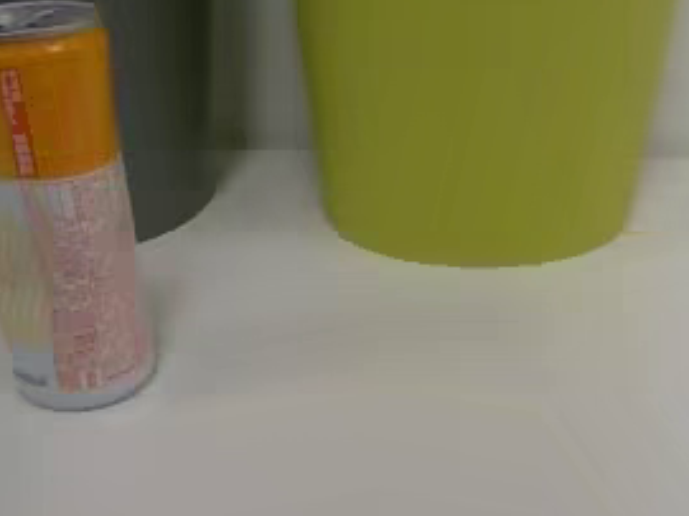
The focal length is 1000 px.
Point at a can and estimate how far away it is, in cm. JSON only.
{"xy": [34, 125], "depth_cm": 30.6}
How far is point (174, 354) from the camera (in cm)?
40.2
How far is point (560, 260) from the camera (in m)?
0.47
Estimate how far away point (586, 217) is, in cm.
46.0
